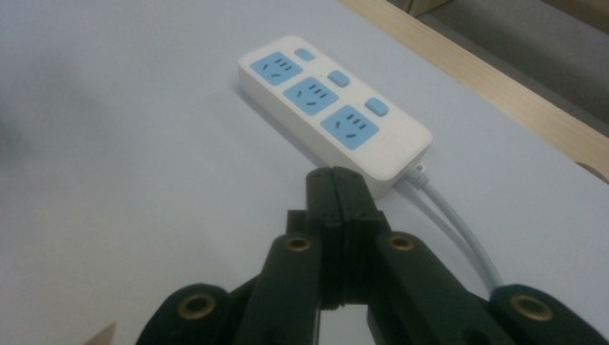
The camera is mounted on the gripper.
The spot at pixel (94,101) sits 264 millimeters from the camera.
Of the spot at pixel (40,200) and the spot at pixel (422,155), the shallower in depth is the spot at pixel (40,200).
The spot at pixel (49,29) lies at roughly 307 millimeters from the camera.
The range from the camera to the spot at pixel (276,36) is 339 millimeters.
